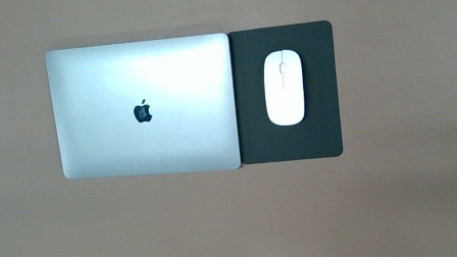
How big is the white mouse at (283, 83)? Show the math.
Actual size ≈ 11.3 cm
Endpoints: (281, 50), (286, 124)
Apparent size = √((286 - 281)² + (124 - 50)²) = 74 px
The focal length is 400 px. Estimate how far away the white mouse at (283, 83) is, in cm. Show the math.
Distance from the camera = focal length × actual size / apparent size = 400 × 11.3 / 74 = 61.1 cm
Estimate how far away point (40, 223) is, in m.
0.68
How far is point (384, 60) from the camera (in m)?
0.59
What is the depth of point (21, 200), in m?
0.68
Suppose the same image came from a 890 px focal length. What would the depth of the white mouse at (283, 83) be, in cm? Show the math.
Distance from the camera = focal length × actual size / apparent size = 890 × 11.3 / 74 = 135.9 cm
